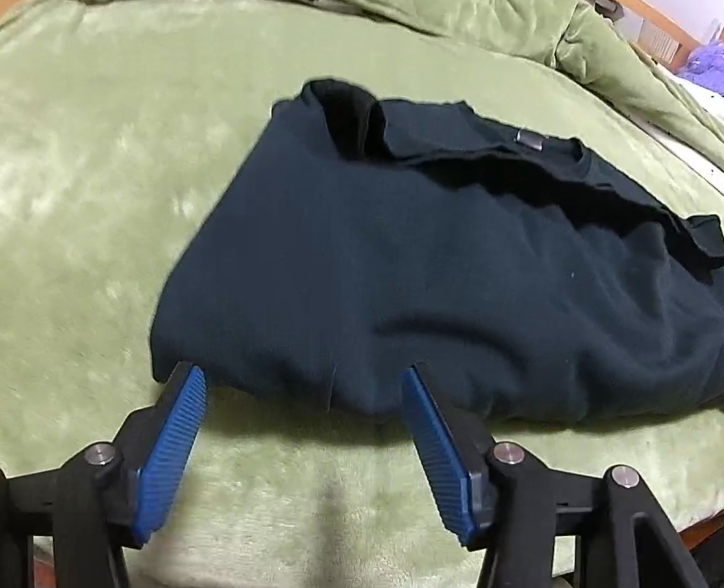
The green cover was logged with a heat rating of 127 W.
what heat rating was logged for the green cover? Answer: 127 W
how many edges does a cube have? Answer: 12 edges
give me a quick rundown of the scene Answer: A dark garment is lying on a soft green cover, partly folded over itself with some wrinkles. A black gripper with blue ridged pads reaches in from the bottom of the frame. Something purple and fuzzy shows in the top right corner.
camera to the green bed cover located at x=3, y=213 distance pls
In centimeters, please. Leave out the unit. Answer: 21
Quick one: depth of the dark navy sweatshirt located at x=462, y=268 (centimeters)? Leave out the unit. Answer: 22
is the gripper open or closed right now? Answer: The gripper is open, with a clear gap between its fingers.
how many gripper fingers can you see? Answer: There are two gripper fingers in view.
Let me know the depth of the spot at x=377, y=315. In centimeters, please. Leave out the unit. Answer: 18
